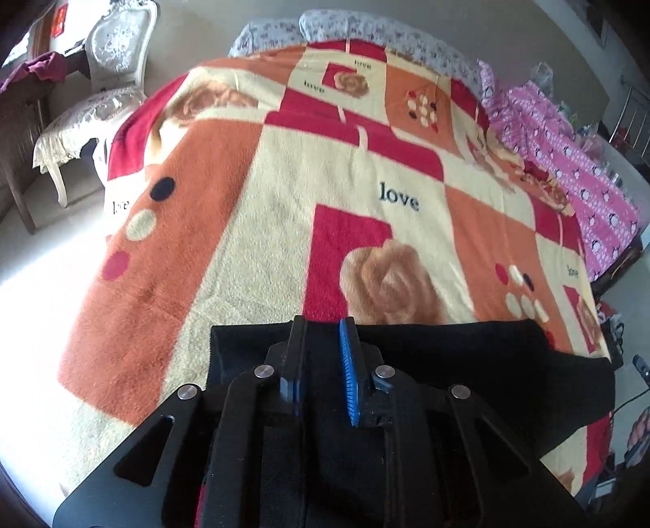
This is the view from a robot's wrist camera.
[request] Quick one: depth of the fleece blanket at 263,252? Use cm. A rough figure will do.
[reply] 21 cm
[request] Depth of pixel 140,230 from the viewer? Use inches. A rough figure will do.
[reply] 8 in
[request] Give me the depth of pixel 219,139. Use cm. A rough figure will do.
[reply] 26 cm
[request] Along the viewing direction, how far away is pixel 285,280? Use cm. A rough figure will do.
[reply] 20 cm
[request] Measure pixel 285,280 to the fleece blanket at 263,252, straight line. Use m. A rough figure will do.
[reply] 0.03 m
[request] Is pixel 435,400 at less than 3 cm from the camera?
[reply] no
